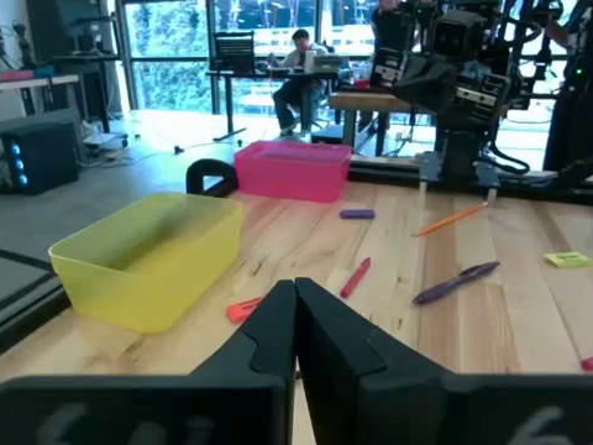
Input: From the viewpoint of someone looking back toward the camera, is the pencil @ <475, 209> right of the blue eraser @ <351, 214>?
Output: No.
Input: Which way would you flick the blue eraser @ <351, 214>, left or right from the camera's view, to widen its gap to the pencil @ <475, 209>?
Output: Left.
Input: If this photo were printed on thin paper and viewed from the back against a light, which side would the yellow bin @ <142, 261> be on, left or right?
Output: Right.
